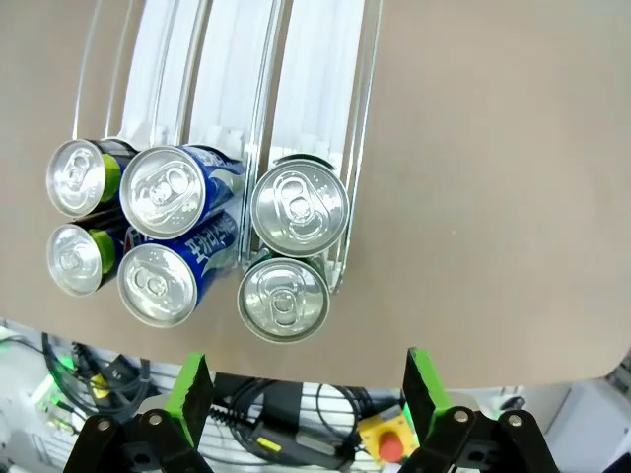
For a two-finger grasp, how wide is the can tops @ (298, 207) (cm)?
The can tops @ (298, 207): about 5.1 cm.
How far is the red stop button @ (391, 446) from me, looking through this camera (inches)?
The red stop button @ (391, 446) sits about 17.8 in away.
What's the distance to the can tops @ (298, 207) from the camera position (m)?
That's 0.184 m.
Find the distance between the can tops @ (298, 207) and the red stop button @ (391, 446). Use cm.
It comes to 42.7 cm.
